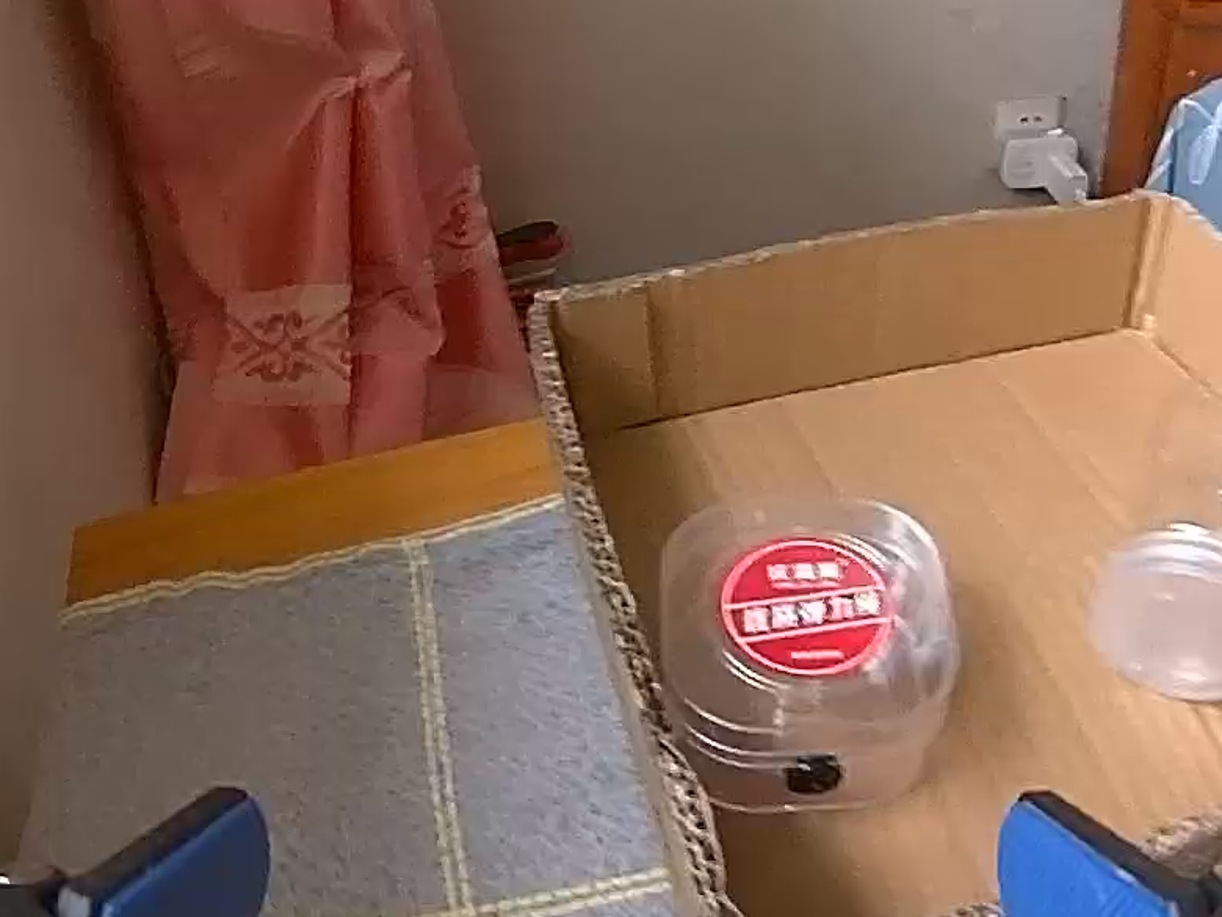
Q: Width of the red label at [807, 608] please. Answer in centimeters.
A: 4.4 centimeters.
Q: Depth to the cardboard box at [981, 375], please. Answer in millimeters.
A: 436 millimeters.
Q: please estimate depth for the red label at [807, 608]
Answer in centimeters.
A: 29.2 centimeters.
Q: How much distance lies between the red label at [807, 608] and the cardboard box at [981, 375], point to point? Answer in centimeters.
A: 18.8 centimeters.
